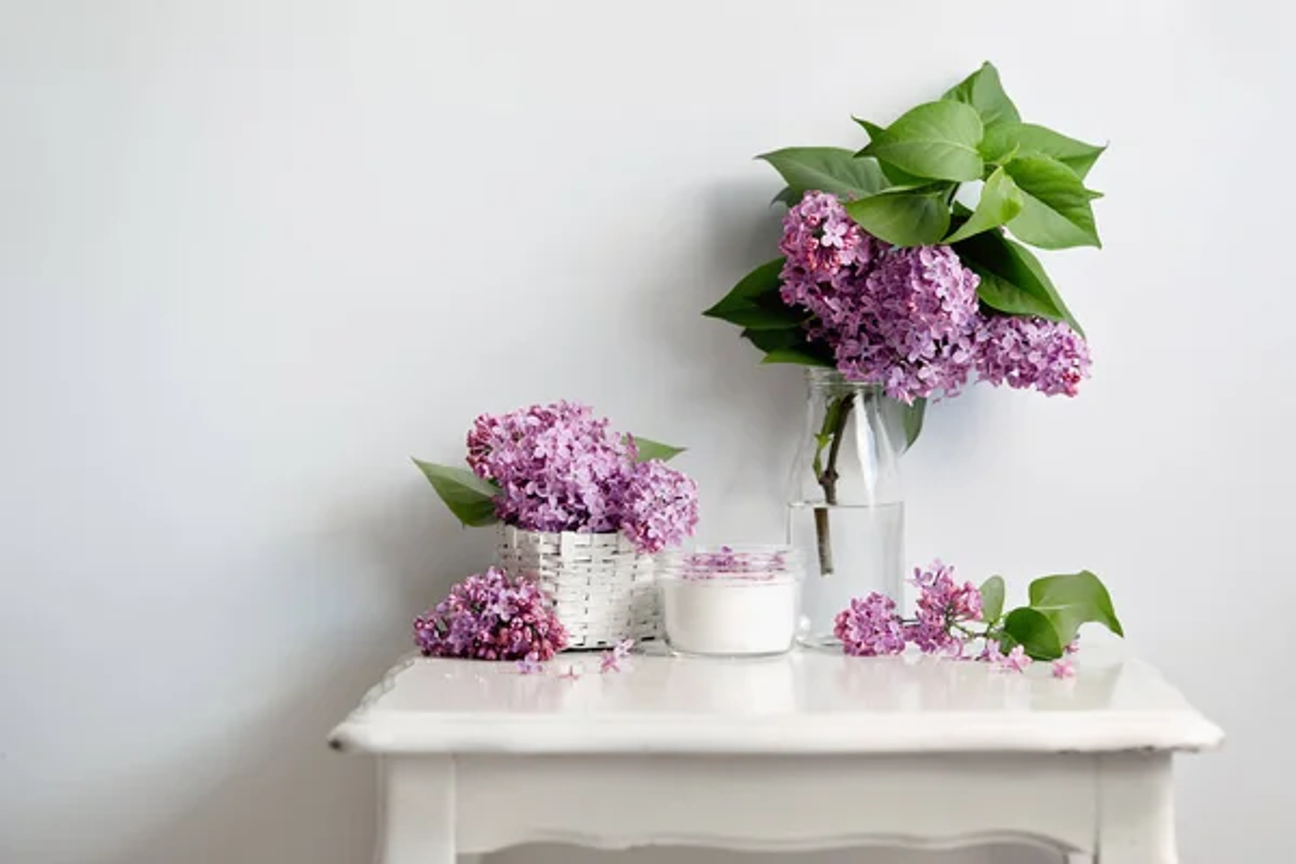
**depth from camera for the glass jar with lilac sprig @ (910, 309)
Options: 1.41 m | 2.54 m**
1.41 m

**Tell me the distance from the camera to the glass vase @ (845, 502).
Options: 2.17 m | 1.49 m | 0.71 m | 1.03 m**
1.49 m

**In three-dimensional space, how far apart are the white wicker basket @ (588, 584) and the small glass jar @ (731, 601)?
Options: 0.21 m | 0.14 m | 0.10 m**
0.10 m

